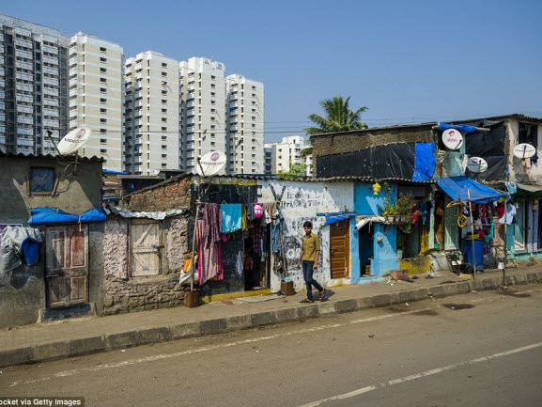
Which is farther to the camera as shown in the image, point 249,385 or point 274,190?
point 274,190

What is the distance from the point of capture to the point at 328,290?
13.2m

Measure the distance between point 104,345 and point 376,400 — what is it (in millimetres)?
5050

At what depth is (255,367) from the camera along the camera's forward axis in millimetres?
7061

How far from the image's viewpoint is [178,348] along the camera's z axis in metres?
8.41

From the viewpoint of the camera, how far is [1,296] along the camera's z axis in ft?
29.5

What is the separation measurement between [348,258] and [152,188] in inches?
253

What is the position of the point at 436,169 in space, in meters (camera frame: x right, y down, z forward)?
(6.12, -1.25, 17.20)

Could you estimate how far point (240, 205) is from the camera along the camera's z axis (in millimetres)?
11832

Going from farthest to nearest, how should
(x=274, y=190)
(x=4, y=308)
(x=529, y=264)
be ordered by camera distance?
(x=529, y=264), (x=274, y=190), (x=4, y=308)

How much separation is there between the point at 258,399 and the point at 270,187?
293 inches

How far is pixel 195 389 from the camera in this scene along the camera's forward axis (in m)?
6.14

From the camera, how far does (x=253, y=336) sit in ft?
30.4

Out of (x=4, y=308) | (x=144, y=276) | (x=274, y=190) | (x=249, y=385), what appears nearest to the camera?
(x=249, y=385)

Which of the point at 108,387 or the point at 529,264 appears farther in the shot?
the point at 529,264

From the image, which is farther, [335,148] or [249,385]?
[335,148]

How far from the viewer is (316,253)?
11381mm

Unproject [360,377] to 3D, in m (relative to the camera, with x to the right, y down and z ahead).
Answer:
(1.26, 2.45, 6.53)

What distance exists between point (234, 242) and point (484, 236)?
35.4 feet

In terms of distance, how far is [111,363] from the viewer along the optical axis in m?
7.51

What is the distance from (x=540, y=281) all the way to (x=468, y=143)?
654 cm

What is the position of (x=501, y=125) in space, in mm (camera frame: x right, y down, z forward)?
(9568, -3241, 19331)

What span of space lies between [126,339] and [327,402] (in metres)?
4.45
